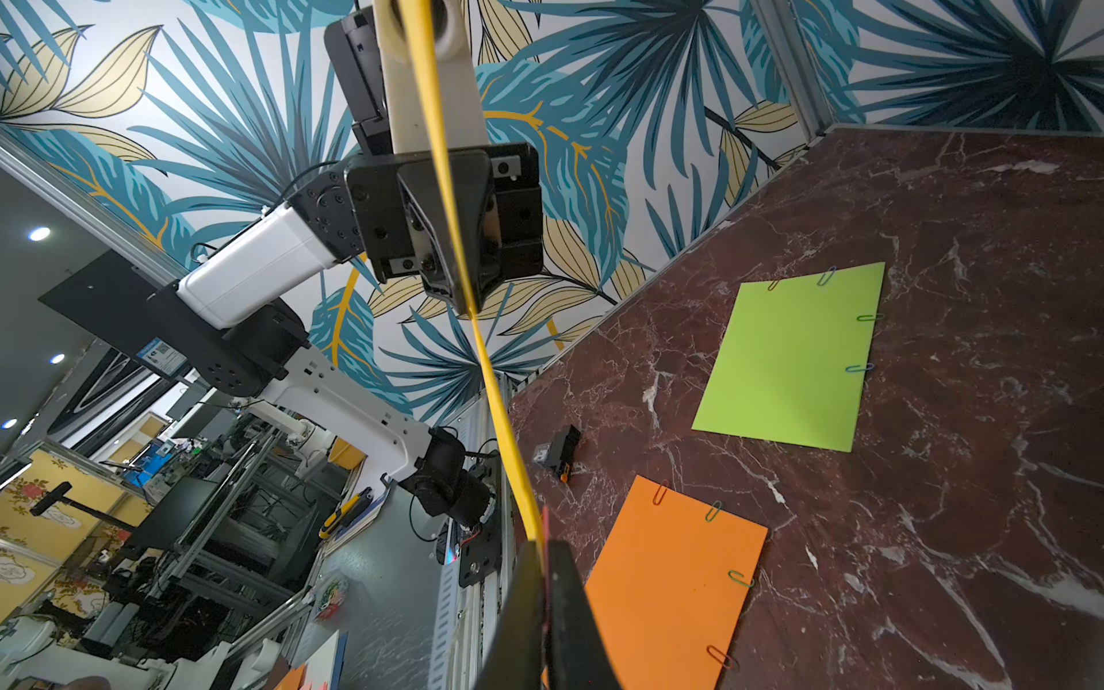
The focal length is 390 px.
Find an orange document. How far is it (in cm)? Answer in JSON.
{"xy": [669, 585], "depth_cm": 35.3}
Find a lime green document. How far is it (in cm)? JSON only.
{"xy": [784, 391], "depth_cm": 39.5}
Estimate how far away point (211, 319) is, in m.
0.371
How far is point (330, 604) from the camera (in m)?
0.699
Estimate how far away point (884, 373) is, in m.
0.344
